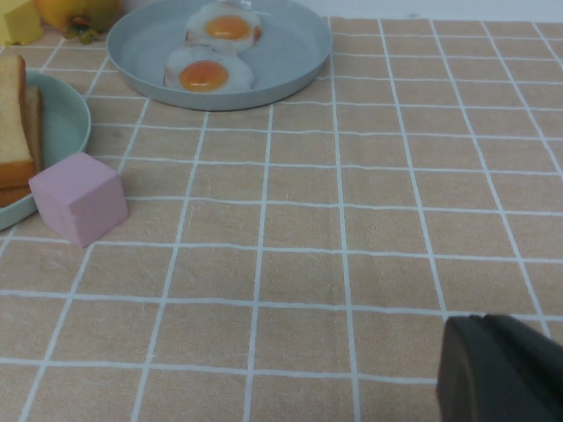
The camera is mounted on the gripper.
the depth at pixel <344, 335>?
27.6 cm
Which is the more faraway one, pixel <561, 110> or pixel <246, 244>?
pixel <561, 110>
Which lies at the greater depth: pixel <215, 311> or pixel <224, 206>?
pixel <224, 206>
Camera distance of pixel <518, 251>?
32.3 cm
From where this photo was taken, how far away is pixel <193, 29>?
50.5 cm
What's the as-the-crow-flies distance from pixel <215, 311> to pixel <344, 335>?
6.6 cm
